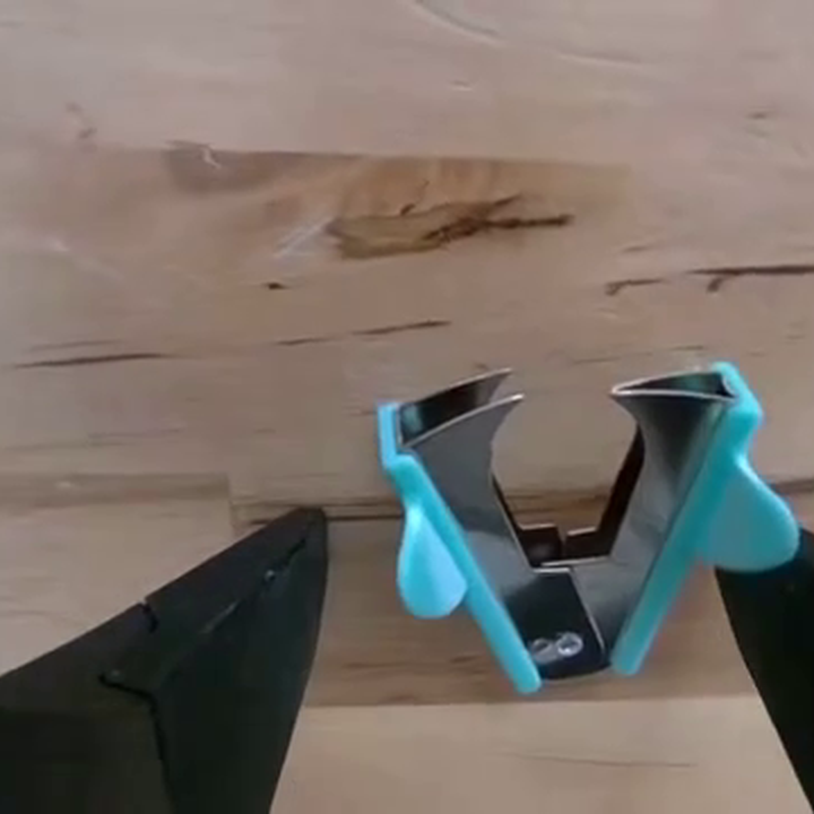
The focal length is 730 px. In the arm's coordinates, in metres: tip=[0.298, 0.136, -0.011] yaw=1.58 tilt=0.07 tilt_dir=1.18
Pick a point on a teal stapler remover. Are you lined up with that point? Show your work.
Teal stapler remover: pixel (575, 543)
Going straight down, the gripper lands at: (532, 530)
Gap right in the picture: about 0.007 m
Gap up in the picture: about -0.003 m
Picture right, in the arm's axes = (cos(yaw), sin(yaw)) = (cos(1.58), sin(1.58)) = (-0.009, 1.000)
Picture up, in the arm's axes = (-sin(yaw), cos(yaw)) = (-1.000, -0.009)
Move = gap right * picture right + gap up * picture up = 0.007 * (-0.009, 1.000) + (-0.003) * (-1.000, -0.009) = (0.003, 0.007) m
Target = tip + move = (0.298, 0.136) + (0.003, 0.007) = (0.301, 0.143) m
Distance to move = sqrt(0.003^2 + 0.007^2) = 0.008 m
Lined up (within 0.02 m)? 0.008 < 0.02, so yes
